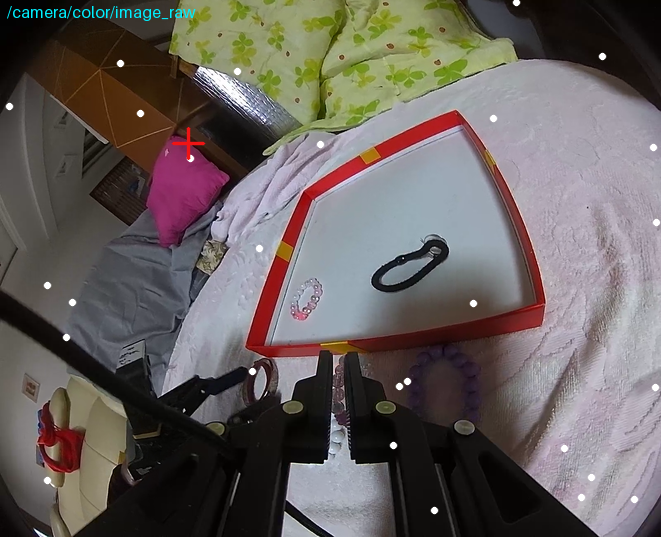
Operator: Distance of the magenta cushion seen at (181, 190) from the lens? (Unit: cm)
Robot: About 74.5 centimetres.
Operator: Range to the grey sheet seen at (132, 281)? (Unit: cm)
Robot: About 71.6 centimetres.
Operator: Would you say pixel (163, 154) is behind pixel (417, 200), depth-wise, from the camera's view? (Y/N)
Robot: Y.
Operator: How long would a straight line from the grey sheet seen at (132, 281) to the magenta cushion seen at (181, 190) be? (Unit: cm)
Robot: About 38.0 centimetres.
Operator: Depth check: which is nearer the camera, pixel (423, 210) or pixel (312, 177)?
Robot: Pixel (423, 210).
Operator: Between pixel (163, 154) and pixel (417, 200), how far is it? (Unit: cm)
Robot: About 100.9 centimetres.
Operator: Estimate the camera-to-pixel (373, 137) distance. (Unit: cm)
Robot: About 42.3 centimetres.
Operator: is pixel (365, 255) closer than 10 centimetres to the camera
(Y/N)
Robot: N.
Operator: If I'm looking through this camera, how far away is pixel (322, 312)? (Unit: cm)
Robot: About 24.3 centimetres.
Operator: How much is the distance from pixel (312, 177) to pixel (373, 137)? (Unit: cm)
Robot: About 17.3 centimetres.
